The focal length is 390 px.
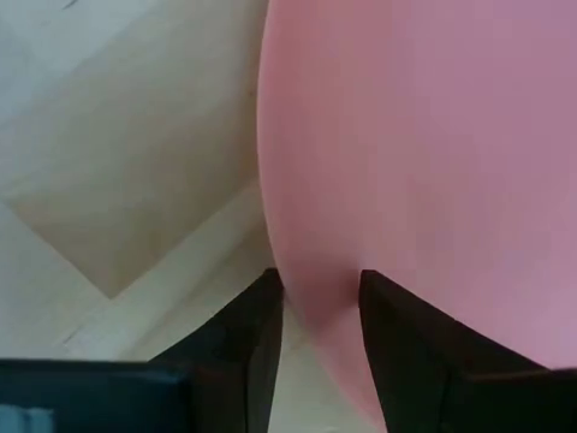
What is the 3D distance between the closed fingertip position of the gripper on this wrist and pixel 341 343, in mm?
17

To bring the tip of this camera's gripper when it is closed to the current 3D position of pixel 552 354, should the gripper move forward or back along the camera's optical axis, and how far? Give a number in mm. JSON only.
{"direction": "forward", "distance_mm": 20}

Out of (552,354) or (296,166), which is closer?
(296,166)

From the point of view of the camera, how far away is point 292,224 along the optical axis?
9.8cm

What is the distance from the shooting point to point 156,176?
8.9 centimetres

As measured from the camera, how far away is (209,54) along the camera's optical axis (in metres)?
0.09

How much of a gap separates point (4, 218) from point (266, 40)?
0.229 ft

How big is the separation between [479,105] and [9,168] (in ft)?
0.38

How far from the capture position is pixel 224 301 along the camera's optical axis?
0.327 ft

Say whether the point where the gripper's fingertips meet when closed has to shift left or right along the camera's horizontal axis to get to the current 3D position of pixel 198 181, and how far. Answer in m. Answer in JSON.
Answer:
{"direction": "left", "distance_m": 0.030}

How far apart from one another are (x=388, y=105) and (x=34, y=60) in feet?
0.27

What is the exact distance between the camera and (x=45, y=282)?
0.287 feet

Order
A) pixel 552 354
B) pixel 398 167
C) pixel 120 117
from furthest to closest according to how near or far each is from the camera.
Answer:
pixel 552 354
pixel 398 167
pixel 120 117

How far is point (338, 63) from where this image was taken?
0.10 meters

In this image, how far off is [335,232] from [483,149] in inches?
1.93

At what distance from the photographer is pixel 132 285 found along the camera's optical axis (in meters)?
0.09

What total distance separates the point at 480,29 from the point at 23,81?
110 millimetres

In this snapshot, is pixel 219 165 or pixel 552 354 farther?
pixel 552 354

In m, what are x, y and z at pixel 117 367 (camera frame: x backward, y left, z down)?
(-0.035, 0.016, 0.014)

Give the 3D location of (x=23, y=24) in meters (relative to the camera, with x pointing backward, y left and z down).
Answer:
(-0.077, 0.053, -0.038)

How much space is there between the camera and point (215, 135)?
0.09 metres

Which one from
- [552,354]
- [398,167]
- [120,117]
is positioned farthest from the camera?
[552,354]

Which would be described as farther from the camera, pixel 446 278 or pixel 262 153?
pixel 446 278

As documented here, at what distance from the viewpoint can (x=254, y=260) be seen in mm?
99

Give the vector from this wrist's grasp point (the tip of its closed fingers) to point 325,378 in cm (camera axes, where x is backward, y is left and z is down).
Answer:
(-0.2, -0.1, 2.6)

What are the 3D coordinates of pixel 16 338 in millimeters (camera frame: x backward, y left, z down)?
(-88, 63, 28)

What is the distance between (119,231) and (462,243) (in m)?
0.09
